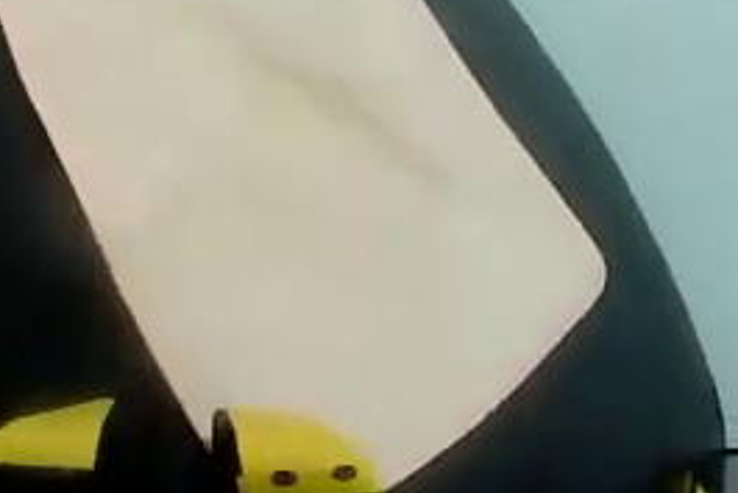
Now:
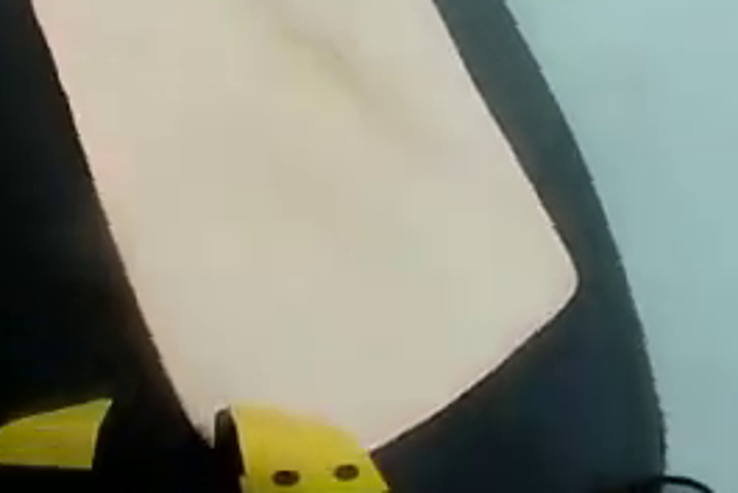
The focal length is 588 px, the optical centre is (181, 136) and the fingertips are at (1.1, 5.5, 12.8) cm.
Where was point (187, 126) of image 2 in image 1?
[185, 176]
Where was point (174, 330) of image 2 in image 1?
[174, 349]
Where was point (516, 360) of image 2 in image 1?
[558, 354]
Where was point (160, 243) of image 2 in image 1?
[157, 274]
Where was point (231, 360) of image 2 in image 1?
[237, 379]
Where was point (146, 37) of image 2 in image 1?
[135, 91]
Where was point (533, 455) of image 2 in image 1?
[586, 445]
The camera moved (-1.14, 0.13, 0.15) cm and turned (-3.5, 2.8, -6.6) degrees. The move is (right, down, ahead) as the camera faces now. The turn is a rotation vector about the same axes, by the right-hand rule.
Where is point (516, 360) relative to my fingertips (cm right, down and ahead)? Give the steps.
Same point in image 1: (558, 354)
Lens distortion: too large to triangulate
Estimated depth ≈ 25.9 cm
Right of the camera ≈ 17.8 cm
Down from the camera ≈ 11.9 cm
From the fingertips = (right, down, depth) - fingertips = (17.8, 11.9, 25.9) - (1.1, 5.5, 12.8) = (16.7, 6.4, 13.1) cm
Between the fingers? no
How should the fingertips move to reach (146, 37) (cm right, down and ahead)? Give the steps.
Same point in image 1: (135, 91)
Lens distortion: small
With the camera's turn undone = (135, 91) rotated by (3.5, -2.8, 6.6) degrees = (113, 48)
Disparity in x = 113 - 146 = -33 px
Pixels from centre = 113 - 181 = -68 px
Depth = (focal length · move right - pixels from centre · move ahead) / disparity = (588 · (-1.14) - (-68) · 0.15) / (-33) = (-670.32 - (-10.2)) / (-33) = -660.12 / (-33) = 20.0 cm
Right of the camera = (x - centre x) · depth / focal length = (146 - 181) · 20.0 / 588 = -1.2 cm
Down from the camera = (y - centre y) · depth / focal length = (37 - 136) · 20.0 / 588 = -3.4 cm
From the fingertips = (right, down, depth) - fingertips = (-1.2, -3.4, 20.0) - (1.1, 5.5, 12.8) = (-2.3, -8.9, 7.2) cm
Between the fingers? no
